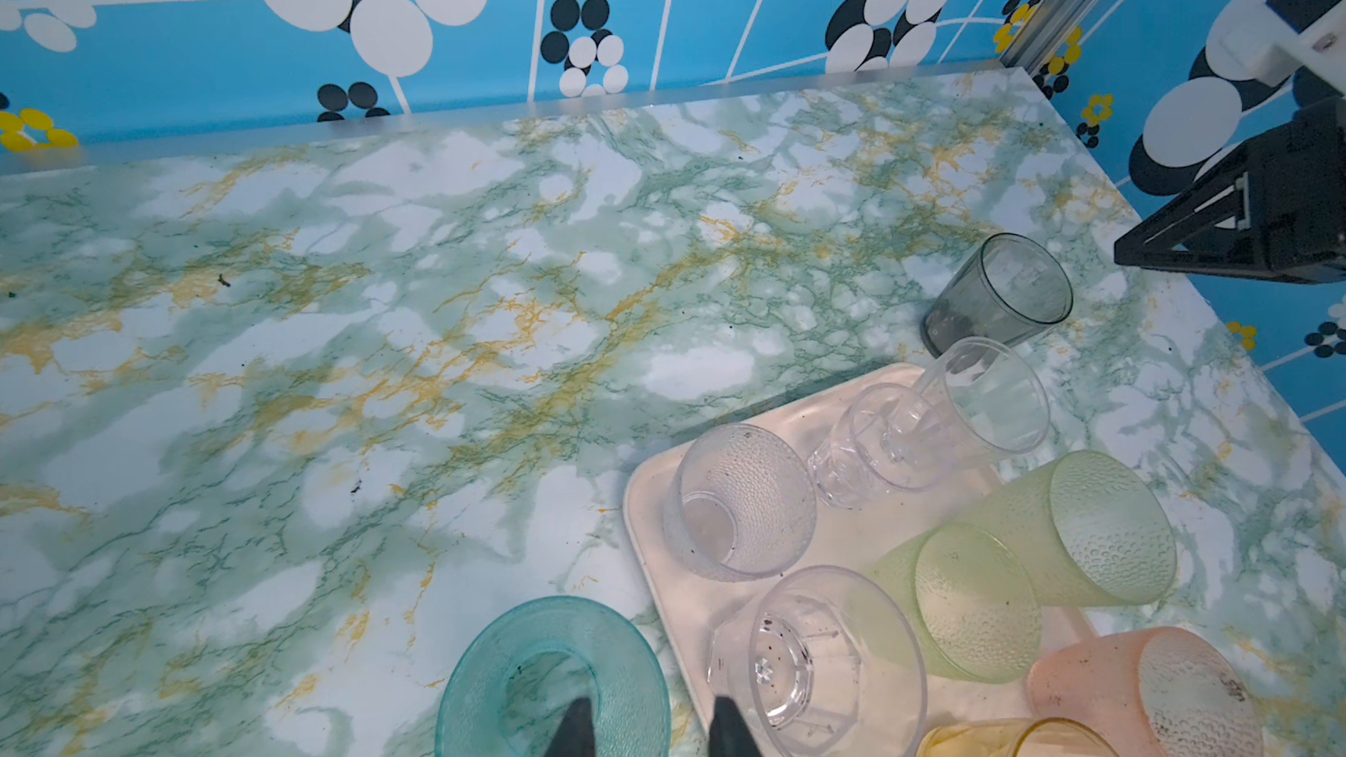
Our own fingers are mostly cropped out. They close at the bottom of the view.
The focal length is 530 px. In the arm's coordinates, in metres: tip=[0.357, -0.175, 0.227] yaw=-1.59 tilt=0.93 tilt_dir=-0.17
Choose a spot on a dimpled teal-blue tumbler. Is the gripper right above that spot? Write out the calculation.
Dimpled teal-blue tumbler: at (515, 712)
Going straight down, the gripper lands at: (562, 704)
Error right in the picture ≈ -0.025 m
Error up in the picture ≈ -0.003 m
Picture right, in the arm's axes = (cos(yaw), sin(yaw)) = (cos(-1.59), sin(-1.59)) = (-0.019, -1.000)
Picture up, in the arm's axes = (-sin(yaw), cos(yaw)) = (1.000, -0.019)
Move = error right · picture right + error up · picture up = -0.025 · (-0.019, -1.000) + (-0.003) · (1.000, -0.019) = (-0.003, 0.025) m
New position = tip + move = (0.357, -0.175) + (-0.003, 0.025) = (0.354, -0.150) m
Length of the move = √((-0.003)² + 0.025²) = 0.025 m
Lined up (within 0.02 m)? 0.025 ≥ 0.02, so no
